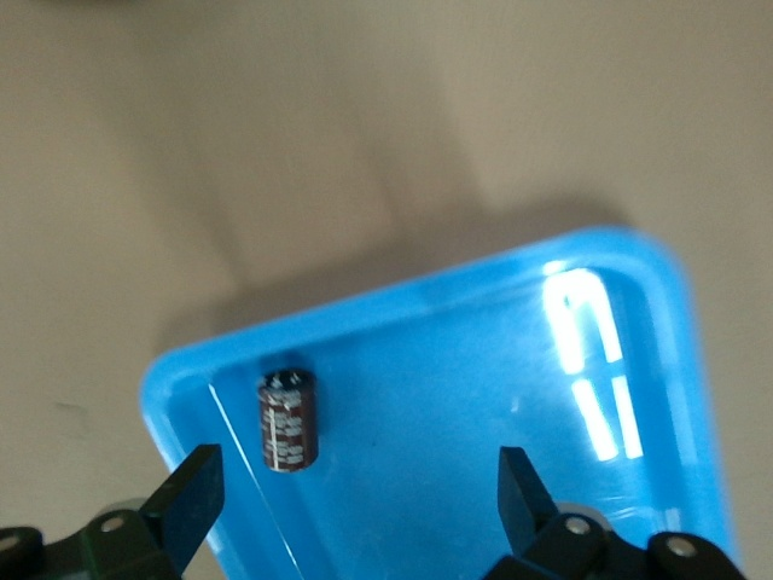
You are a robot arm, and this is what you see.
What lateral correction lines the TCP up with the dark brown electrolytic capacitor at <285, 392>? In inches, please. left 1.6 inches
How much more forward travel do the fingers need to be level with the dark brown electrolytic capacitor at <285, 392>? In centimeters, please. 6.1 centimeters
